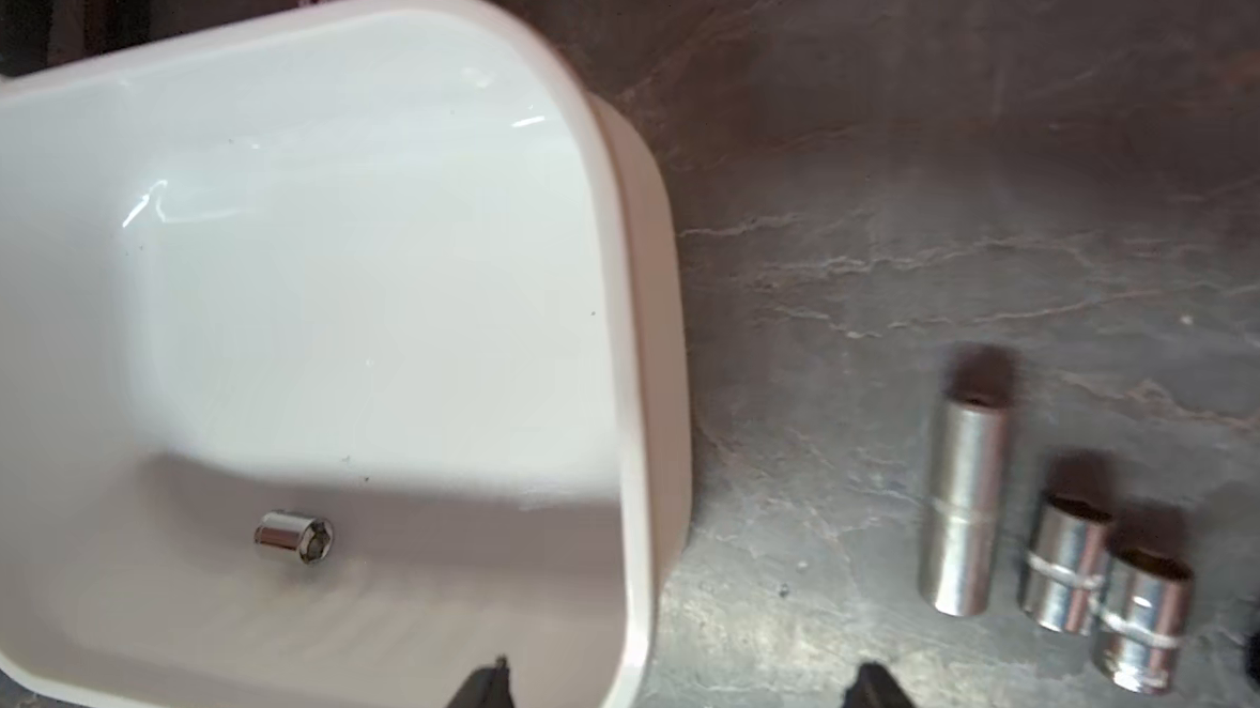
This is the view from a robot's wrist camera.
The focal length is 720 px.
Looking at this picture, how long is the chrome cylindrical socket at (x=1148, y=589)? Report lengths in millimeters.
29 millimeters
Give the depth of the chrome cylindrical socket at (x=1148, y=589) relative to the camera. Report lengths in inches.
6.2 inches
